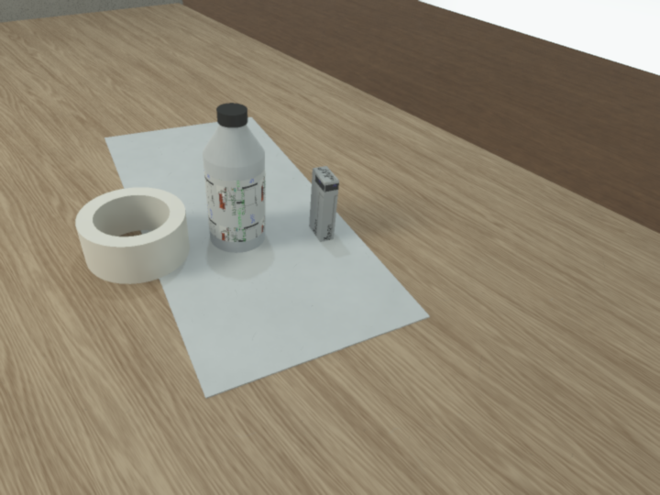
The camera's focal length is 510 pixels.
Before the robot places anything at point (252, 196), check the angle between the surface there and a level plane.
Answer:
90 deg
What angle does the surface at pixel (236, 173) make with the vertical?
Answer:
0 deg
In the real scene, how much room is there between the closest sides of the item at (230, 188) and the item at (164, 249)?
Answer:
2.4 centimetres
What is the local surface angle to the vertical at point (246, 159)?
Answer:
31 deg
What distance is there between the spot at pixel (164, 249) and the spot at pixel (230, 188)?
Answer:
9.1 centimetres
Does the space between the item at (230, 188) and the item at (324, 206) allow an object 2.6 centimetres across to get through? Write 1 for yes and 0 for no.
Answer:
1
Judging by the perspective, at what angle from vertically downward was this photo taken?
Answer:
52 deg
